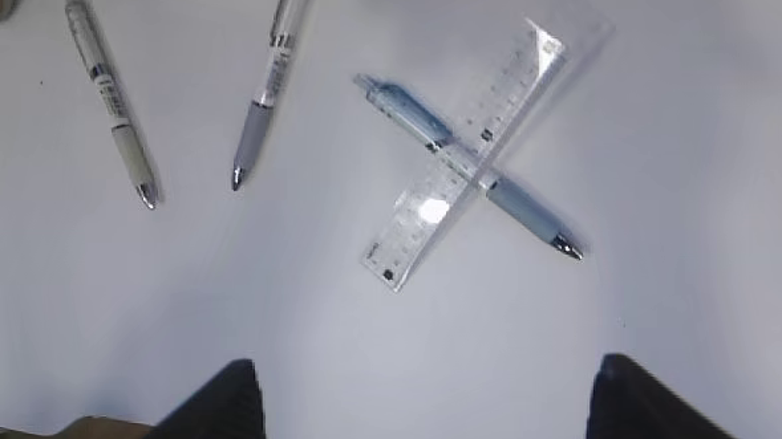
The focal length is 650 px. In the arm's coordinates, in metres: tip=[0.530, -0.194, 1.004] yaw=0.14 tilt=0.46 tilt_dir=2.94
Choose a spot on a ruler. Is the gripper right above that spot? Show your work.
Ruler: at (541, 55)
Going straight down, the gripper lands at: (601, 181)
Offset right in the image ≈ -0.028 m
Offset up in the image ≈ 0.058 m
Image right, in the arm's axes = (cos(yaw), sin(yaw)) = (cos(0.14), sin(0.14)) = (0.990, 0.140)
Image up, in the arm's axes = (-sin(yaw), cos(yaw)) = (-0.140, 0.990)
Move = offset right × image right + offset up × image up = -0.028 × (0.990, 0.140) + 0.058 × (-0.140, 0.990) = (-0.036, 0.054) m
Goal = tip + move = (0.530, -0.194) + (-0.036, 0.054) = (0.494, -0.140) m
Length of the move = √((-0.036)² + 0.054²) = 0.065 m
Lined up (within 0.02 m)? 0.065 ≥ 0.02, so no
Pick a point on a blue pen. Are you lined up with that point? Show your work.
Blue pen: at (388, 97)
Going straight down, the gripper lands at: (601, 181)
Offset right in the image ≈ -0.109 m
Offset up in the image ≈ 0.037 m
Image right, in the arm's axes = (cos(yaw), sin(yaw)) = (cos(0.14), sin(0.14)) = (0.990, 0.140)
Image up, in the arm's axes = (-sin(yaw), cos(yaw)) = (-0.140, 0.990)
Move = offset right × image right + offset up × image up = -0.109 × (0.990, 0.140) + 0.037 × (-0.140, 0.990) = (-0.113, 0.021) m
Goal = tip + move = (0.530, -0.194) + (-0.113, 0.021) = (0.417, -0.173) m
Length of the move = √((-0.113)² + 0.021²) = 0.115 m
Lined up (within 0.02 m)? 0.115 ≥ 0.02, so no
